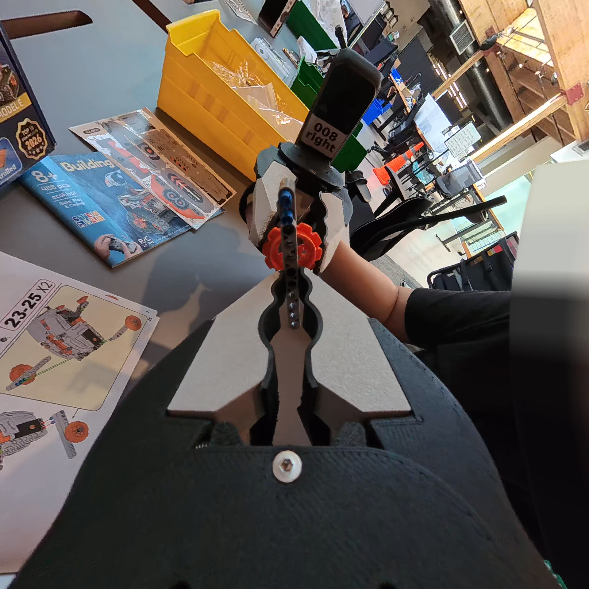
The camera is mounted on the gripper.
Range to the surface at [470, 313], in cm?
36.8

Could you work out the distance between the surface at [404, 138] and the surface at [438, 75], in cm?
239.5

How far is the surface at [322, 162] from me, looking through this camera, in cm?
25.9

How far is the surface at [467, 400] from where the picture was taken, in cm?
31.6

